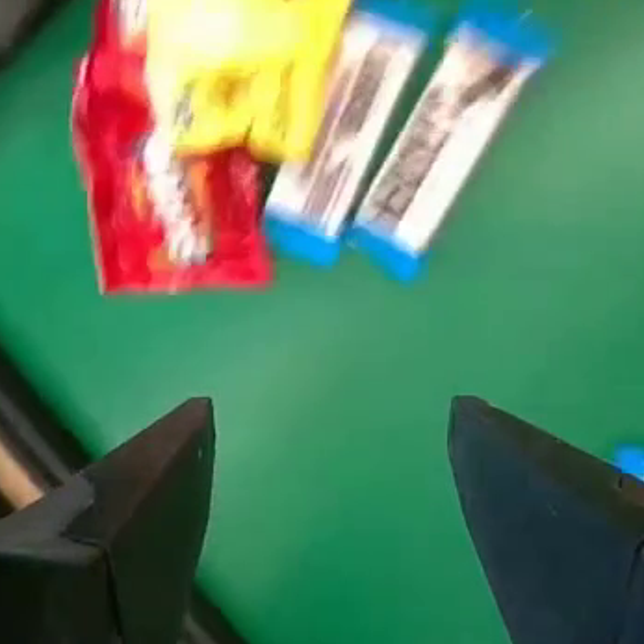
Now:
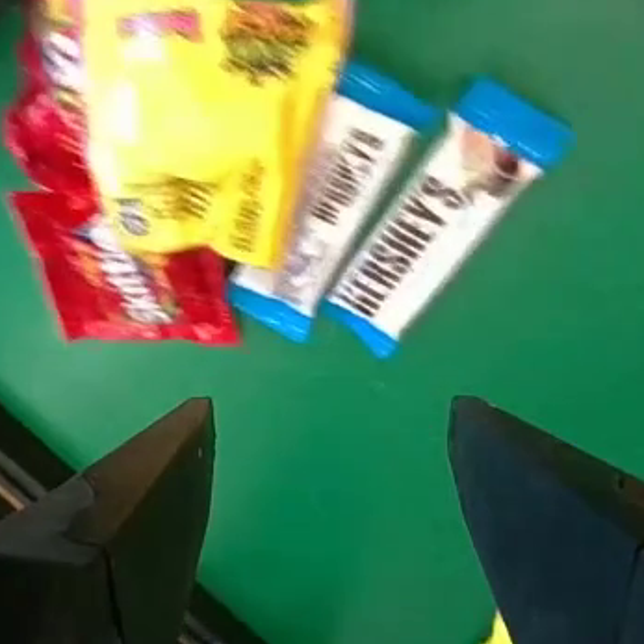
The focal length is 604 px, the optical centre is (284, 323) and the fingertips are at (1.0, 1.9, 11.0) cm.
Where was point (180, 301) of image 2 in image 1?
[216, 230]
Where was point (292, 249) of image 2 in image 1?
[321, 157]
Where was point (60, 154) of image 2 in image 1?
[122, 94]
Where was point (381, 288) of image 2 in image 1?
[399, 206]
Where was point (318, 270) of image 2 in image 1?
[342, 187]
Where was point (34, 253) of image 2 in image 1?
[89, 190]
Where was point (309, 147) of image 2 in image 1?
[333, 58]
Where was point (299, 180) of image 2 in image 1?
[327, 85]
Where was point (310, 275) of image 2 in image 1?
[336, 194]
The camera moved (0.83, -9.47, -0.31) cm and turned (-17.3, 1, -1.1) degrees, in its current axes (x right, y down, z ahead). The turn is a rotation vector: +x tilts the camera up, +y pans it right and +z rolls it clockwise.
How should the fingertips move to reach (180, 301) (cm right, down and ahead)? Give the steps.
Match in image 1: (216, 230)
Lens distortion: small
With the camera's turn undone = (216, 230) rotated by (17.3, -1, 1.1) degrees = (202, 26)
Parallax in y = 26 - 301 = -275 px
Pixels from centre = 26 - 323 = -297 px
Depth = (focal length × move down - pixels from centre × move ahead) / parallax = (604 × (-9.47) - (-297) × (-0.31)) / (-275) = (-5719.88 - 92.07) / (-275) = -5811.95 / (-275) = 21.1 cm
Right of the camera = (x - centre x) × depth / focal length = (180 - 284) × 21.1 / 604 = -3.6 cm
Down from the camera = (y - centre y) × depth / focal length = (301 - 323) × 21.1 / 604 = -0.8 cm
From the fingertips = (right, down, depth) - fingertips = (-3.6, -0.8, 21.1) - (1.0, 1.9, 11.0) = (-4.6, -2.7, 10.1) cm
Is that point where the fingertips would close? no
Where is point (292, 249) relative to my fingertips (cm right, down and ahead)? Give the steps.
Match in image 1: (321, 157)
Lens distortion: small
With the camera's turn undone = (321, 157) rotated by (17.3, -1, 1.1) degrees = (321, -63)
Parallax in y = -63 - 249 = -312 px
Pixels from centre = -63 - 323 = -386 px
Depth = (focal length × move down - pixels from centre × move ahead) / parallax = (604 × (-9.47) - (-386) × (-0.31)) / (-312) = (-5719.88 - 119.66) / (-312) = -5839.54 / (-312) = 18.7 cm
Right of the camera = (x - centre x) × depth / focal length = (292 - 284) × 18.7 / 604 = 0.2 cm
Down from the camera = (y - centre y) × depth / focal length = (249 - 323) × 18.7 / 604 = -2.3 cm
From the fingertips = (right, down, depth) - fingertips = (0.2, -2.3, 18.7) - (1.0, 1.9, 11.0) = (-0.8, -4.2, 7.7) cm
Is that point where the fingertips would close? no
